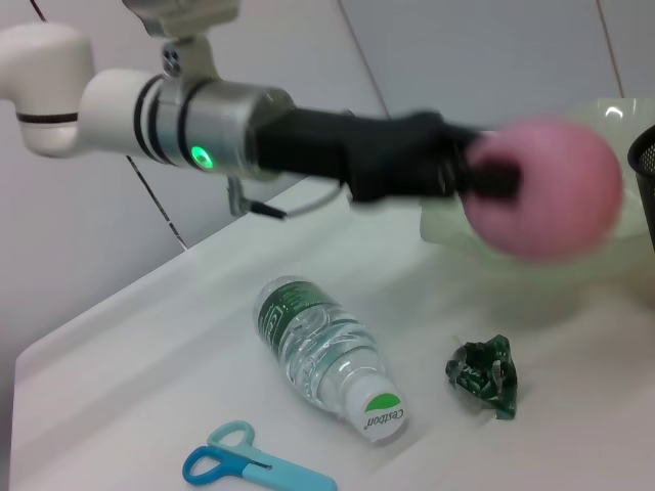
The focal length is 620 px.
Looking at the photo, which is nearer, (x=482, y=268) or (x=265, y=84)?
(x=482, y=268)

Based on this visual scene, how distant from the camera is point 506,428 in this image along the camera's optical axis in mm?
329

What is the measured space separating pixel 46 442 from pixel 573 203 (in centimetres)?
46.9

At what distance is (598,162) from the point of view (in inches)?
11.19

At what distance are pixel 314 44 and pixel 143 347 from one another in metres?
0.477

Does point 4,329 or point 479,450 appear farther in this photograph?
point 4,329

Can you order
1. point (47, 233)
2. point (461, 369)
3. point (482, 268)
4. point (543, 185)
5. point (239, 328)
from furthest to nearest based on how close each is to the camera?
point (47, 233) > point (239, 328) > point (482, 268) > point (461, 369) > point (543, 185)

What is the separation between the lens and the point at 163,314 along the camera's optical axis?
0.666 m

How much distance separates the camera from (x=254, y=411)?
0.439 m

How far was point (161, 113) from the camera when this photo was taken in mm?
368

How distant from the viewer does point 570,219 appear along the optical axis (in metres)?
0.282

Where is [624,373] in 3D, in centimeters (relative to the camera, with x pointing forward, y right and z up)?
(32.8, 15.2, -6.7)

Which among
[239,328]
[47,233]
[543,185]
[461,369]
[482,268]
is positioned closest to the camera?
[543,185]

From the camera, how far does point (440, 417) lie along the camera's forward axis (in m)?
0.356

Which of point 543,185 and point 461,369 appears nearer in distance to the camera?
point 543,185

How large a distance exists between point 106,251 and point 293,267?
0.311 m

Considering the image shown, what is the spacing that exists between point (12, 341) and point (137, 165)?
0.880 ft

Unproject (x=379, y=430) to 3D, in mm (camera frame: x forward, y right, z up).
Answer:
(337, 24, -99)

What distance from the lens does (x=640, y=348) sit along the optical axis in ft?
1.110

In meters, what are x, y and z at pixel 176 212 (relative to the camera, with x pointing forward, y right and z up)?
(0.839, -0.213, 0.047)

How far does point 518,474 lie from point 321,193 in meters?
0.536

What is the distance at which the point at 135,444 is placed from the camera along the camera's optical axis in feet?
1.533

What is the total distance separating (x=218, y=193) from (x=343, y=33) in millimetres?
284
